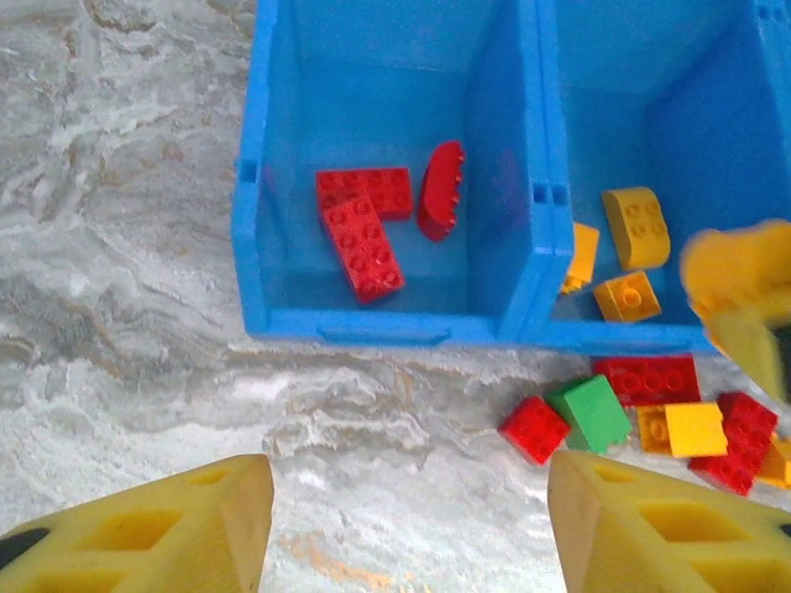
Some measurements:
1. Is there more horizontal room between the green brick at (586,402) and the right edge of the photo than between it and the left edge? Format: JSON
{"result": "no"}
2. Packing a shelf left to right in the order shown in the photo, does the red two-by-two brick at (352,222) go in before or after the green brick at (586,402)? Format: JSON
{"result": "before"}
